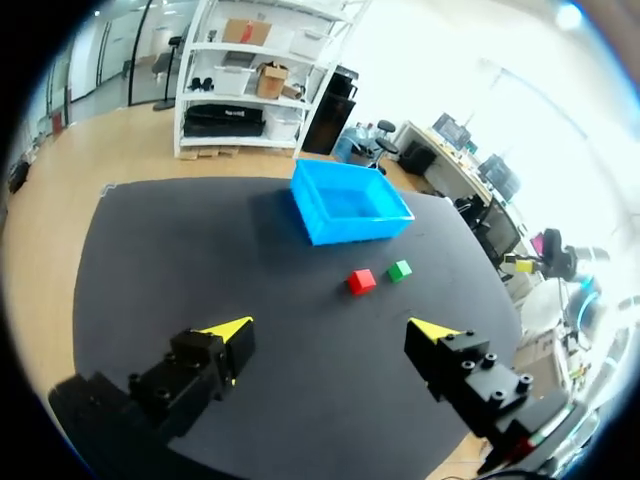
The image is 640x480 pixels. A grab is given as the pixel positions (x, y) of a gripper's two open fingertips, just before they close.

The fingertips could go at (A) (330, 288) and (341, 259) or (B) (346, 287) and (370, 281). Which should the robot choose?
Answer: B

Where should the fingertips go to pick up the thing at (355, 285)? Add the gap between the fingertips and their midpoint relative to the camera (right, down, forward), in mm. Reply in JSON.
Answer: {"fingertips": [[351, 270], [365, 298]], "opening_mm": 54, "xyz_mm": [48, 66, 343]}

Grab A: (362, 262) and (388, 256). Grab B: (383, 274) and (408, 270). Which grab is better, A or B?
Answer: B

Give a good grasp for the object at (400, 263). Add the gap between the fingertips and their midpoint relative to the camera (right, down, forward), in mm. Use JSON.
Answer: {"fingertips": [[386, 262], [408, 282]], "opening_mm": 61, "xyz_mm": [134, 55, 398]}

